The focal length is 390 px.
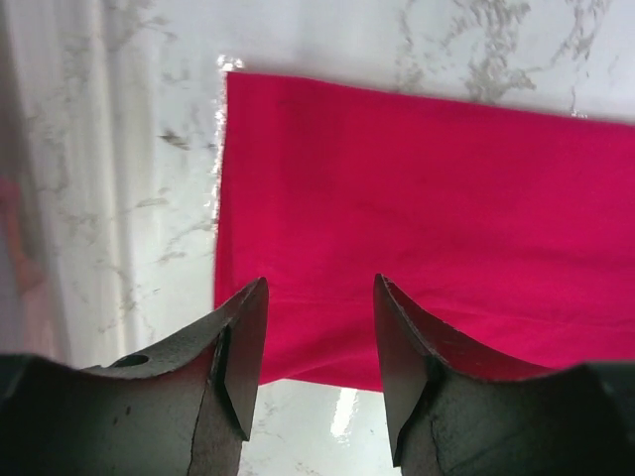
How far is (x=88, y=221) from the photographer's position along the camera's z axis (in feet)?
0.692

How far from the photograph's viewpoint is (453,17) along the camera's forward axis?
6.78 inches

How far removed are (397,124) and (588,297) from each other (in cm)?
16.7

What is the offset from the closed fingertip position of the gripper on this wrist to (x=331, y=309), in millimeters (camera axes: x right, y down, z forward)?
(7, 24, 89)

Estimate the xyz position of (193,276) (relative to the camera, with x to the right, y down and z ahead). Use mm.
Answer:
(-76, 21, 229)

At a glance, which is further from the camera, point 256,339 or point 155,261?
point 155,261

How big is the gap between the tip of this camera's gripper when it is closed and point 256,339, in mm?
36

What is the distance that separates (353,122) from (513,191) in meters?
0.095

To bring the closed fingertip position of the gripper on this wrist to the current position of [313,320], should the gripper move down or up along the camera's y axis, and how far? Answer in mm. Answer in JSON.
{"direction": "down", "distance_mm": 31}

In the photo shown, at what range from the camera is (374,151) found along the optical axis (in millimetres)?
197

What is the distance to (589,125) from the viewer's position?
19.4cm

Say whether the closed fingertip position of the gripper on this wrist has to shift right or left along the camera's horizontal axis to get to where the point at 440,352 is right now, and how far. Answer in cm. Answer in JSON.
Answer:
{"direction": "right", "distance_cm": 2.5}

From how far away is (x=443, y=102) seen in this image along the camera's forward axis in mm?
188

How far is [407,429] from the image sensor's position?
92 mm

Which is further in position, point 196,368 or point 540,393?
point 196,368

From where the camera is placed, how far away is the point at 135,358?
0.076 meters

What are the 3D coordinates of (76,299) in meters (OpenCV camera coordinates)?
(-0.150, 0.037, 0.234)

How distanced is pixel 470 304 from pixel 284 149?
0.148 metres

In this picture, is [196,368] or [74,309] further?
[74,309]

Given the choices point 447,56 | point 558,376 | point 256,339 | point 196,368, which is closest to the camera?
point 558,376

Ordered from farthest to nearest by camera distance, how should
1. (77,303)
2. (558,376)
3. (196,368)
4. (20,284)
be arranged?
1. (77,303)
2. (20,284)
3. (196,368)
4. (558,376)

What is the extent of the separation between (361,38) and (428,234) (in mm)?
107

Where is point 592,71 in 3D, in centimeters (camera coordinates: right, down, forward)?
(12.9, -8.1, 18.4)

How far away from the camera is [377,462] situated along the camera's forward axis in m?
0.315

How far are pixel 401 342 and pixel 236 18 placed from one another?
15.4cm

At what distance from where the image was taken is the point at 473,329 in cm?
24.8

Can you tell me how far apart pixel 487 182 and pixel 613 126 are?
66 millimetres
